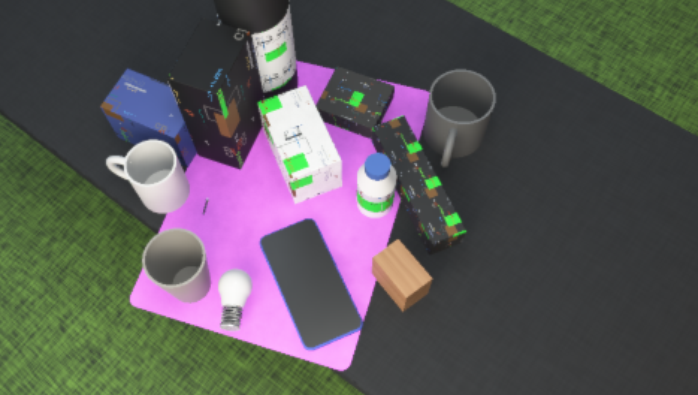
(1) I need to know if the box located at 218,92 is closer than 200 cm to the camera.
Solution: Yep.
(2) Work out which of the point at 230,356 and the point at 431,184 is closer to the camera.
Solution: point at 431,184
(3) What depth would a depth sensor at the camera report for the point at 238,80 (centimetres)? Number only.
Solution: 80.0
